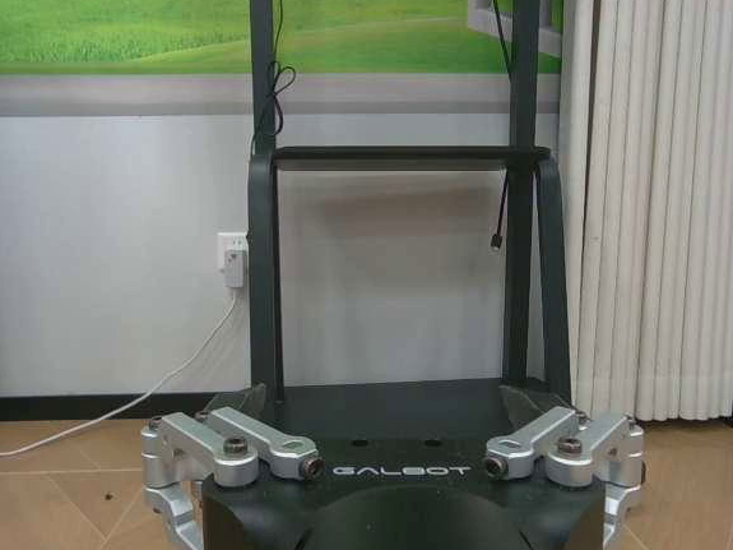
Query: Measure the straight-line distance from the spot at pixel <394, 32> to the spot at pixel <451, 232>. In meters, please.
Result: About 0.46 m apart.
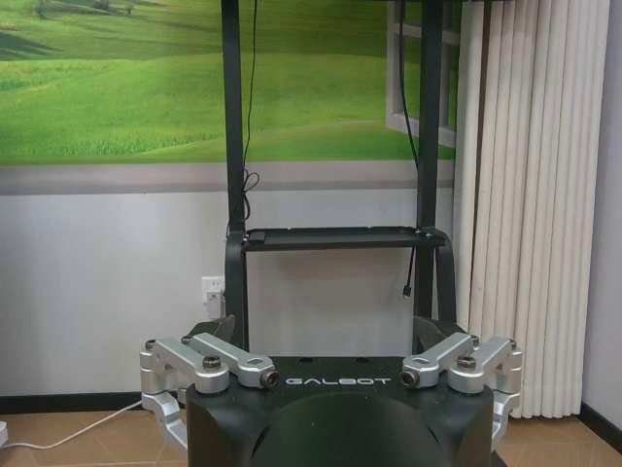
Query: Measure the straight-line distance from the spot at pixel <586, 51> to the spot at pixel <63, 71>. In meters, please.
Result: About 1.40 m apart.
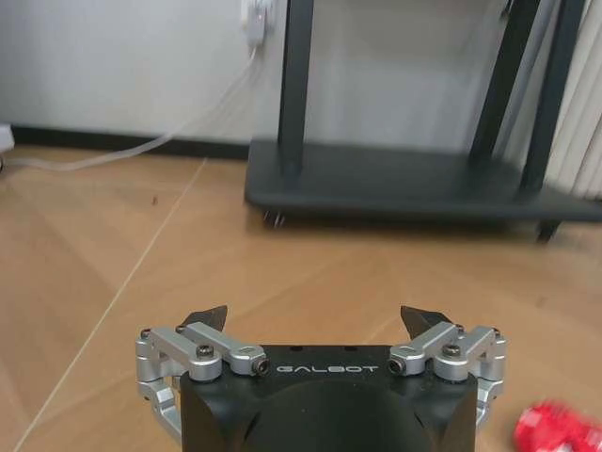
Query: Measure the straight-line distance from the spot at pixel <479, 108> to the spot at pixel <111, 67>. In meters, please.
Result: About 1.00 m apart.
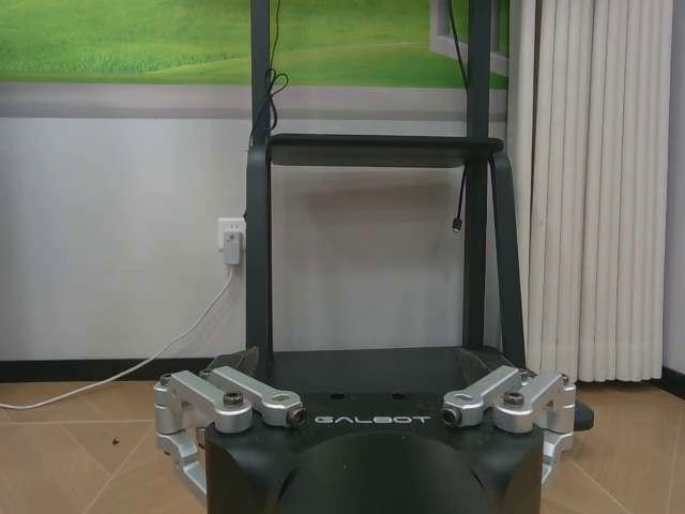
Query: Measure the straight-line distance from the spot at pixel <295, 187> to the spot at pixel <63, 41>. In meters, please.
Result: About 0.68 m apart.
